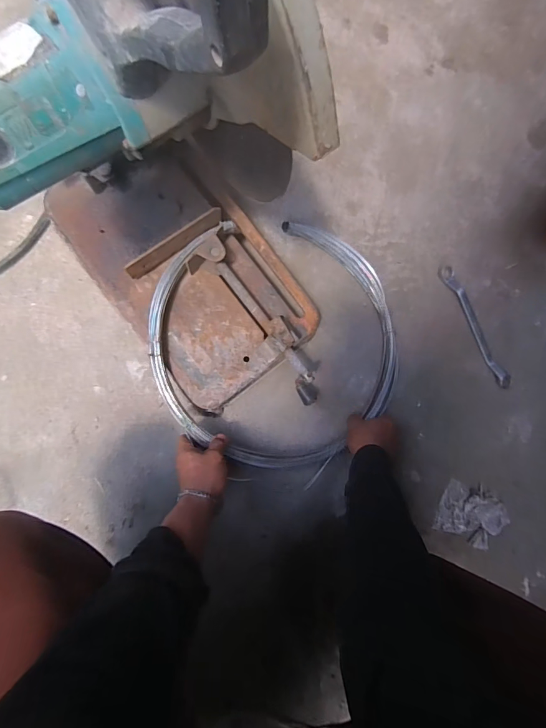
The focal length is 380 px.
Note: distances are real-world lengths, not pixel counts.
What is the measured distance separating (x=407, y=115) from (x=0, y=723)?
997 millimetres

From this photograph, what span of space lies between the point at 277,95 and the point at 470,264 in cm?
58.5

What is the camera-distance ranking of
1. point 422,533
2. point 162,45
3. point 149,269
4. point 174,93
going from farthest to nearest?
1. point 422,533
2. point 149,269
3. point 174,93
4. point 162,45

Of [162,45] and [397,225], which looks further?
[397,225]

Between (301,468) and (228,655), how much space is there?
307 millimetres

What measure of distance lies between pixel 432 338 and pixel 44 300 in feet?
2.265

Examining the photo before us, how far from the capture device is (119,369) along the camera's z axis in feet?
2.158

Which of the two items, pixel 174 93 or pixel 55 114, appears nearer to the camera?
pixel 55 114

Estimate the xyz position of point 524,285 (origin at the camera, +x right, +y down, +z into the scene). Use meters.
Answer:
(0.486, -0.151, 0.742)

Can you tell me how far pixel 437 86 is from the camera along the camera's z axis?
2.547 ft

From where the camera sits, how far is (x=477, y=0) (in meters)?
0.807

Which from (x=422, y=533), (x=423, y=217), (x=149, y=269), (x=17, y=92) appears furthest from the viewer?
(x=423, y=217)

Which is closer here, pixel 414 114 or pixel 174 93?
pixel 174 93

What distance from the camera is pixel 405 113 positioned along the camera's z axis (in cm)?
76.7

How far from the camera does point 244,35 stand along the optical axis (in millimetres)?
172

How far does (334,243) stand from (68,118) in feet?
1.537

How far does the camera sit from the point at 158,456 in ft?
2.120

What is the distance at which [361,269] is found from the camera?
0.691 metres

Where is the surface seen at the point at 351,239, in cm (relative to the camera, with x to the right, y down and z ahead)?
(14.9, -23.7, 73.2)

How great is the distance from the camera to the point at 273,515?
650mm

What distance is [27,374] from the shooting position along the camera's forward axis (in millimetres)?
635

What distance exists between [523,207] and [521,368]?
1.108 ft

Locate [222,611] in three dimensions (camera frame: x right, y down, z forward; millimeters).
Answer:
(-81, 396, 614)
